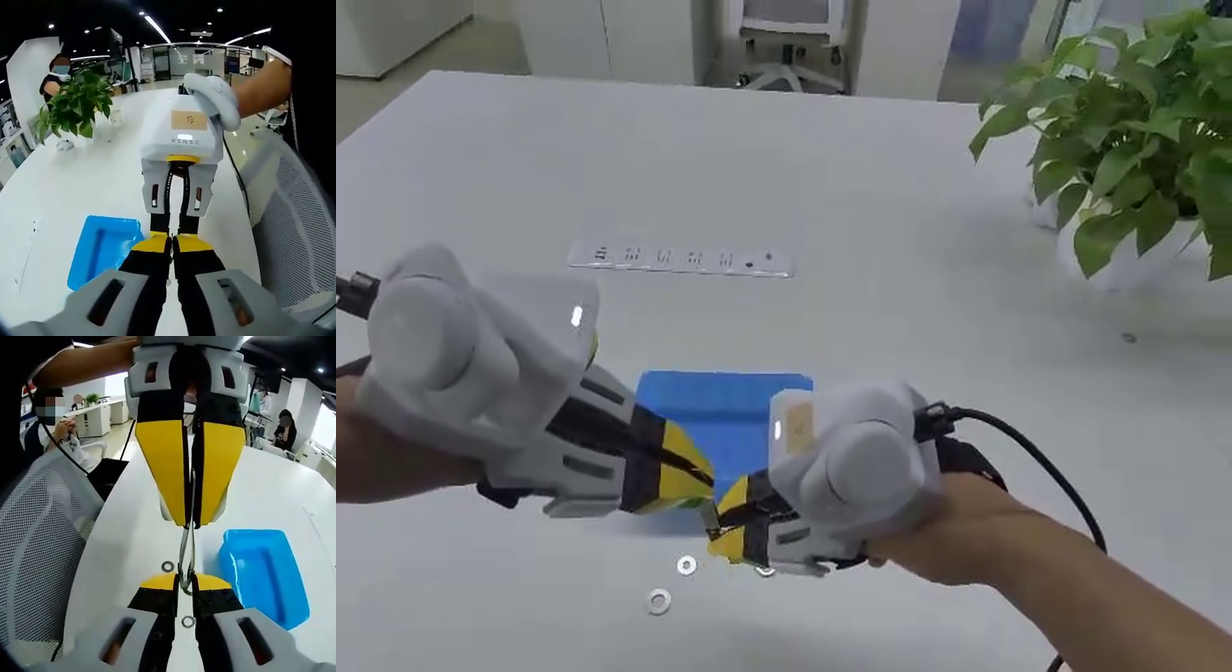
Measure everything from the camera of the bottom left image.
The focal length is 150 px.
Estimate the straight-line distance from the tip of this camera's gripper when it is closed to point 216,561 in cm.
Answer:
11.6

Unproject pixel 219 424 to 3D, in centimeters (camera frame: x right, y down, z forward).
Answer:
(2.3, -3.8, 6.0)

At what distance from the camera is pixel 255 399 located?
126.1 centimetres

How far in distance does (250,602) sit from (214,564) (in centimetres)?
8.8

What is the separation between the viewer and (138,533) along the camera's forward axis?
0.844 feet

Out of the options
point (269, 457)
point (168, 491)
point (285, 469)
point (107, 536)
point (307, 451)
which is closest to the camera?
point (168, 491)

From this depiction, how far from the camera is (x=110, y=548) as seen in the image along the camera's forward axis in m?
0.229

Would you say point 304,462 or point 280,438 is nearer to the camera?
point 280,438

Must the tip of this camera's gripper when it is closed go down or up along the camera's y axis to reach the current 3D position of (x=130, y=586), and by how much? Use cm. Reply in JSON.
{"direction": "down", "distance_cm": 5.4}

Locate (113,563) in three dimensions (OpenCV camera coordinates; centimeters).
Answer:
(-8.9, 9.3, 21.1)

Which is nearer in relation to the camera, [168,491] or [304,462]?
[168,491]

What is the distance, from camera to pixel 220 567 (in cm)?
21.0

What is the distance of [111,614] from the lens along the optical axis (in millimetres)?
51

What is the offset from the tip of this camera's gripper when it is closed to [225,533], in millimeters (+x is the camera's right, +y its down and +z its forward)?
(60, -21, 76)

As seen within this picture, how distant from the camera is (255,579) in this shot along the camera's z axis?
189 millimetres

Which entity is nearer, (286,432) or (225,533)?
(225,533)

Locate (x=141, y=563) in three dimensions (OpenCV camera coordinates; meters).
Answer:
(-0.044, 0.091, 0.216)

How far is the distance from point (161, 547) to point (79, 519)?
0.554ft

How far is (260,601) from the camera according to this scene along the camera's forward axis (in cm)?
16.0

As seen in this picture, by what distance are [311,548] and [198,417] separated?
394 mm

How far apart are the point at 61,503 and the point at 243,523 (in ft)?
1.177

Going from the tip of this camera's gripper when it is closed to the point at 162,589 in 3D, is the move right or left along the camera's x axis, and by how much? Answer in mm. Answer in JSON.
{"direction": "left", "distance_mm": 26}

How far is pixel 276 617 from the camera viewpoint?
133 millimetres

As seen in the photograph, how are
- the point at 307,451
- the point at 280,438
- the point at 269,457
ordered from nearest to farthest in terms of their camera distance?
the point at 269,457 → the point at 280,438 → the point at 307,451

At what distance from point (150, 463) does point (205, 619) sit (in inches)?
3.03

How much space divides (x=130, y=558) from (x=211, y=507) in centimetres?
19.6

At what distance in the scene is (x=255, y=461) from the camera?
1.736 feet
